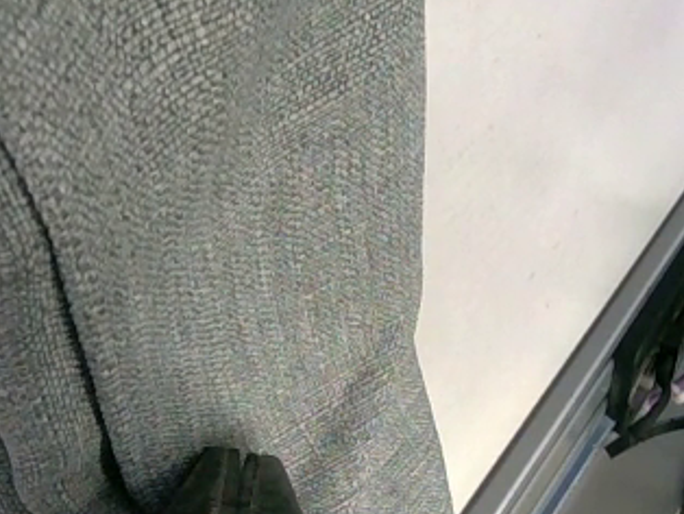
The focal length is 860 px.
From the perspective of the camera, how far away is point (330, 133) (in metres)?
0.131

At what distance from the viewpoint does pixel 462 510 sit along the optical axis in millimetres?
308

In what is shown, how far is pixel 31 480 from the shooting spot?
10.0 centimetres

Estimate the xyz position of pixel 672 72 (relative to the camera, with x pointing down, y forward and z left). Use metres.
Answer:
(-0.065, 0.327, -0.118)

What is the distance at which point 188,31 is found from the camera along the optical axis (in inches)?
3.81

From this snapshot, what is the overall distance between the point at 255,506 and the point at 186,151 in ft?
0.152

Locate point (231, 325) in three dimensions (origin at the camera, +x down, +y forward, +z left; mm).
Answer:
(10, 124, 16)

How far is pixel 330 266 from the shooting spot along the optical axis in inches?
5.61

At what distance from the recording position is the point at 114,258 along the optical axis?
0.098m

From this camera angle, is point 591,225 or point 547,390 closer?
point 591,225

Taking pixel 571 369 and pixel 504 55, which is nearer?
pixel 504 55

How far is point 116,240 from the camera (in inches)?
3.84

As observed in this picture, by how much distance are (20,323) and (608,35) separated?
0.693 ft

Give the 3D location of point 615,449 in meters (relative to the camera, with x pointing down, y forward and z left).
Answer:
(0.103, 0.458, -0.146)

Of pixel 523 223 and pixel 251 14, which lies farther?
pixel 523 223

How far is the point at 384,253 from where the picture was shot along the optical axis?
154mm

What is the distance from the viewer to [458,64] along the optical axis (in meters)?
0.185

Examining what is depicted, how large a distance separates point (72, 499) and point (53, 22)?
59 millimetres

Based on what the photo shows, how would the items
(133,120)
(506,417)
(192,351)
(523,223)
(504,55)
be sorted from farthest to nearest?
(506,417) > (523,223) > (504,55) > (192,351) > (133,120)

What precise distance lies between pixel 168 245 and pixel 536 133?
0.495ft

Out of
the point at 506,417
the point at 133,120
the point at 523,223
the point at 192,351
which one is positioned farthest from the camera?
the point at 506,417

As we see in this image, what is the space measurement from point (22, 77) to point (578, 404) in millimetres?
335

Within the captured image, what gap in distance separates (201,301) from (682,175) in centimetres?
33.7
